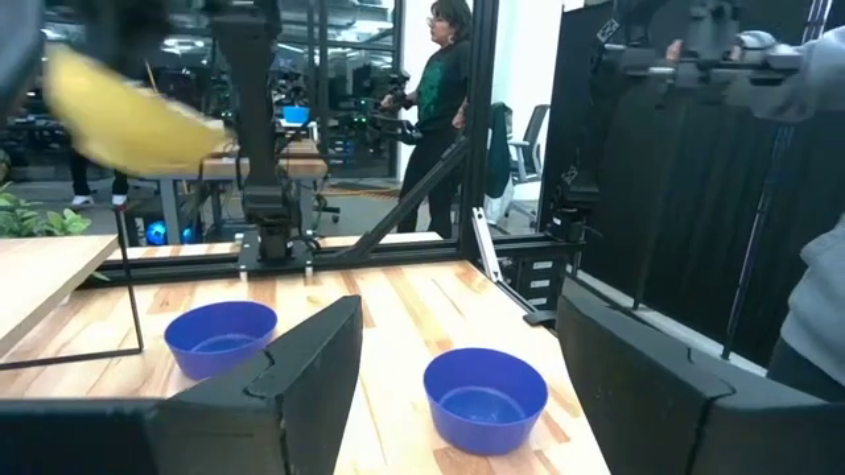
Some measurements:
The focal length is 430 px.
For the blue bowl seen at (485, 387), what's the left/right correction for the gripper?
0.056 meters to the right
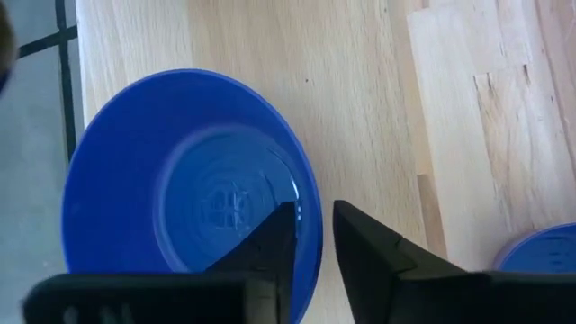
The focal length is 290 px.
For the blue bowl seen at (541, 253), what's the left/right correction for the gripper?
0.186 meters to the right
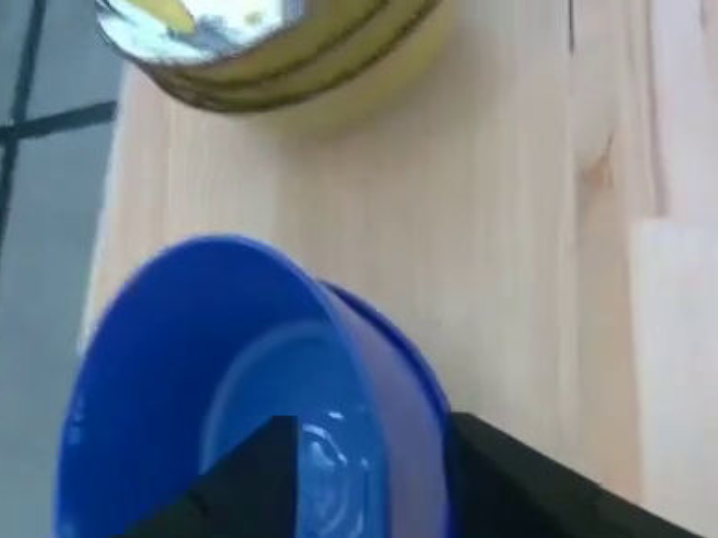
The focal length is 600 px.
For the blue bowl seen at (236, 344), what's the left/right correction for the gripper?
0.037 meters to the left
